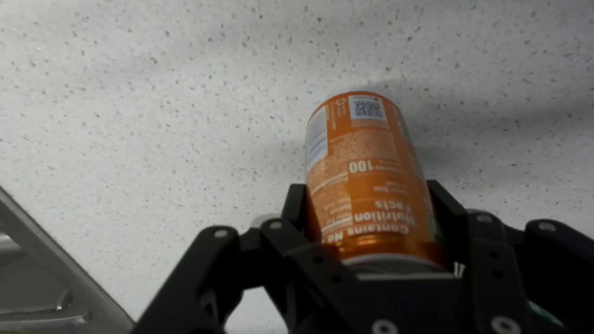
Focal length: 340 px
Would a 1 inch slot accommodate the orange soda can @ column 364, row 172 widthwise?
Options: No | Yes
No
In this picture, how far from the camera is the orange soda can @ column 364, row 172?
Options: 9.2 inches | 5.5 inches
5.5 inches
